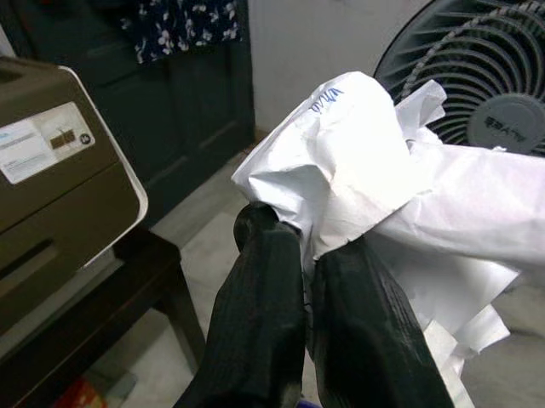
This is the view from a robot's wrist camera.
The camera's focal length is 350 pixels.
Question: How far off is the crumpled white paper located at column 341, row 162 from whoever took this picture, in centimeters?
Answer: ~7.6 centimeters

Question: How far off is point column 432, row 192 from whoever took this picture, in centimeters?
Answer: ~8.0 centimeters

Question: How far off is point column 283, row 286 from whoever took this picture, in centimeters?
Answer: ~6.1 centimeters

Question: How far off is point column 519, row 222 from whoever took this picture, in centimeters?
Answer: ~7.1 centimeters

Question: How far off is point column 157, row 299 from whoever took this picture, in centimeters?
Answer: ~54.1 centimeters

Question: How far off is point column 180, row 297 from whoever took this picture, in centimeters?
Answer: ~59.7 centimeters

